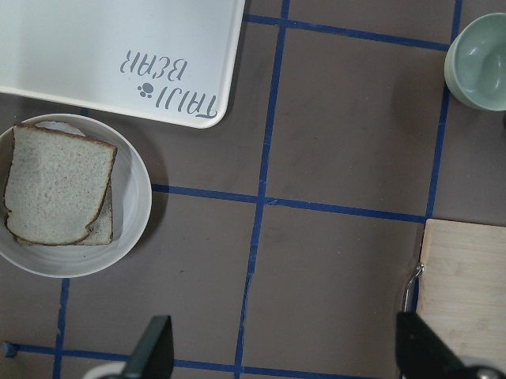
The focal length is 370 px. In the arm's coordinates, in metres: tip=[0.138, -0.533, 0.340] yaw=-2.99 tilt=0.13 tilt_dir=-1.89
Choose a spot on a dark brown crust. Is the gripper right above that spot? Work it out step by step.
Dark brown crust: at (25, 125)
Where the gripper would land: (249, 233)
Error right in the image: about -0.270 m
Error up in the image: about 0.143 m
Image right, in the arm's axes = (cos(yaw), sin(yaw)) = (cos(-2.99), sin(-2.99)) = (-0.989, -0.151)
Image up, in the arm's axes = (-sin(yaw), cos(yaw)) = (0.151, -0.989)
Move = error right * image right + error up * image up = -0.270 * (-0.989, -0.151) + 0.143 * (0.151, -0.989) = (0.289, -0.101) m
New position = tip + move = (0.138, -0.533) + (0.289, -0.101) = (0.427, -0.634) m
Distance to move = sqrt(0.289^2 + (-0.101)^2) = 0.306 m
Lined up (within 0.02 m)? 0.306 >= 0.02, so no
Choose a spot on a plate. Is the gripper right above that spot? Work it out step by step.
Plate: at (48, 260)
Where the gripper would land: (249, 233)
Error right in the image: about -0.261 m
Error up in the image: about -0.026 m
Image right, in the arm's axes = (cos(yaw), sin(yaw)) = (cos(-2.99), sin(-2.99)) = (-0.989, -0.151)
Image up, in the arm's axes = (-sin(yaw), cos(yaw)) = (0.151, -0.989)
Move = error right * image right + error up * image up = -0.261 * (-0.989, -0.151) + (-0.026) * (0.151, -0.989) = (0.254, 0.065) m
New position = tip + move = (0.138, -0.533) + (0.254, 0.065) = (0.392, -0.468) m
Distance to move = sqrt(0.254^2 + 0.065^2) = 0.262 m
Lined up (within 0.02 m)? 0.262 >= 0.02, so no
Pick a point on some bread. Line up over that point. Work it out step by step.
Bread: at (58, 179)
Where the gripper would land: (249, 233)
Error right in the image: about -0.235 m
Error up in the image: about 0.077 m
Image right, in the arm's axes = (cos(yaw), sin(yaw)) = (cos(-2.99), sin(-2.99)) = (-0.989, -0.151)
Image up, in the arm's axes = (-sin(yaw), cos(yaw)) = (0.151, -0.989)
Move = error right * image right + error up * image up = -0.235 * (-0.989, -0.151) + 0.077 * (0.151, -0.989) = (0.244, -0.041) m
New position = tip + move = (0.138, -0.533) + (0.244, -0.041) = (0.382, -0.574) m
Distance to move = sqrt(0.244^2 + (-0.041)^2) = 0.247 m
Lined up before moving (within 0.02 m)? 0.247 >= 0.02, so no
